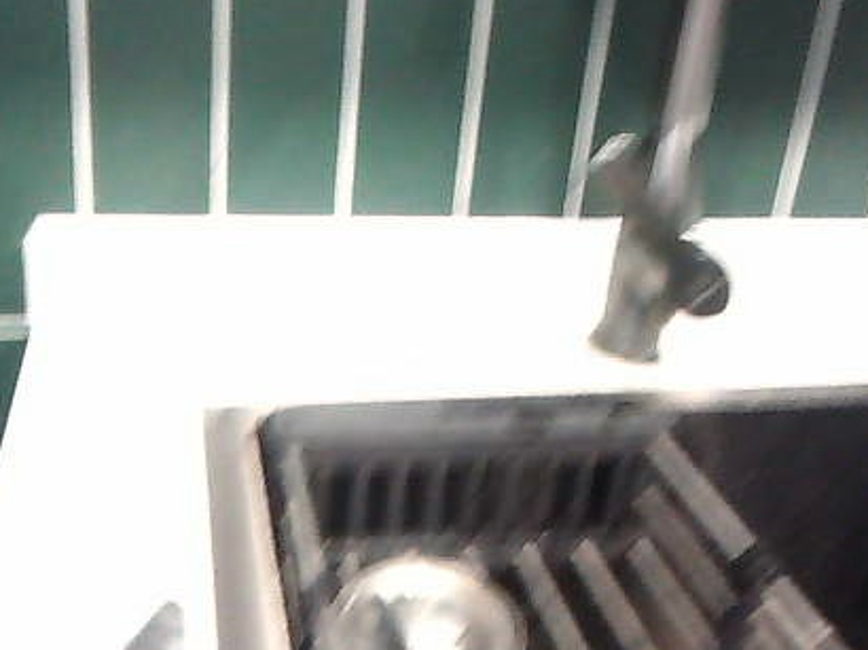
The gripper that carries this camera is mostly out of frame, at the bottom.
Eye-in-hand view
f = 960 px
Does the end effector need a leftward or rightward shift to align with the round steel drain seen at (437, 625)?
Right.
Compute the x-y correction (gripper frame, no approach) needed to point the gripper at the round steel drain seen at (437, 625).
Right 1.4 inches / down 10.7 inches.
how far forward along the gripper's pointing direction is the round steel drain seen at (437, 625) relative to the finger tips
9.0 inches.
